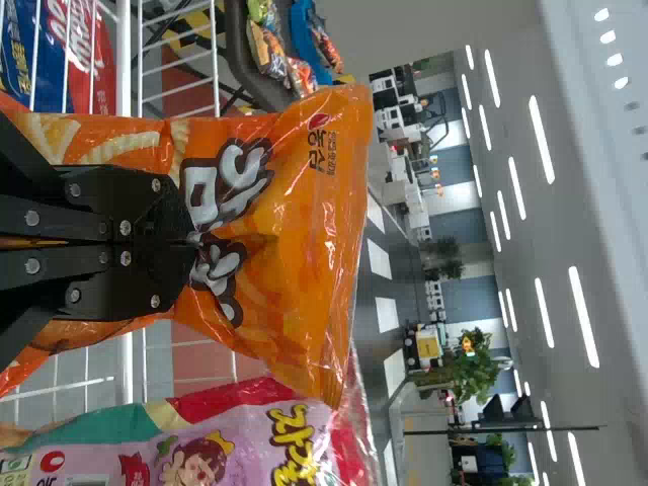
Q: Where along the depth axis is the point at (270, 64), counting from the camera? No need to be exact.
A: About 45 inches
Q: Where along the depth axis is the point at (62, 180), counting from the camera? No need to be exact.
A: About 4 inches
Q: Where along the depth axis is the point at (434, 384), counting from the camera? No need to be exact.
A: About 234 inches
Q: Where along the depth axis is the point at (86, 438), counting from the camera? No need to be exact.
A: About 9 inches
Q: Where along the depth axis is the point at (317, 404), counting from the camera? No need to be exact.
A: About 10 inches
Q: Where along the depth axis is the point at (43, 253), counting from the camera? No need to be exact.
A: About 4 inches
